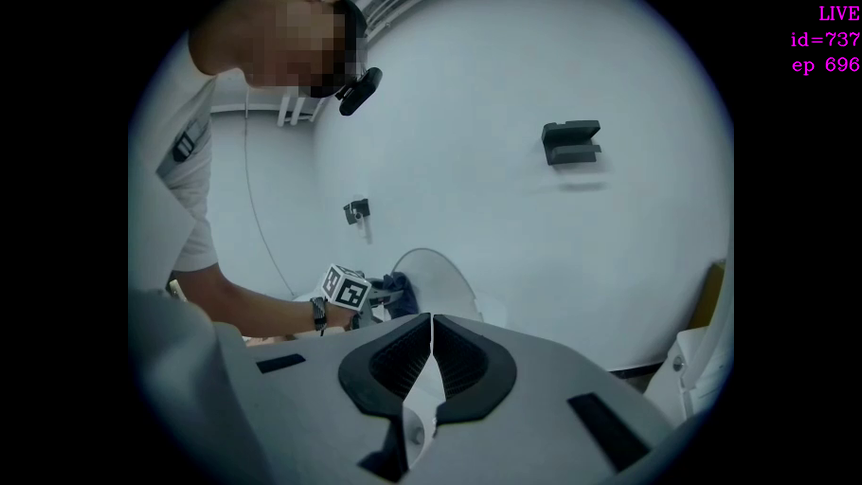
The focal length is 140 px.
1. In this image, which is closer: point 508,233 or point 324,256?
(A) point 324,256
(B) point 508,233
(B) point 508,233
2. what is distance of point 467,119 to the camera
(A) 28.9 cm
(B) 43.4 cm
(B) 43.4 cm
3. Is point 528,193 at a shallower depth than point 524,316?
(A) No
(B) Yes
(B) Yes
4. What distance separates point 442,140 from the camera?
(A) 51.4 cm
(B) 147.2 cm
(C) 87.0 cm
(A) 51.4 cm
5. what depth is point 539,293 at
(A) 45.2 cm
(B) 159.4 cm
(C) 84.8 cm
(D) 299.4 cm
(A) 45.2 cm
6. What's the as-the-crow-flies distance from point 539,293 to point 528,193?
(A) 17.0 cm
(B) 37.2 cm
(B) 37.2 cm
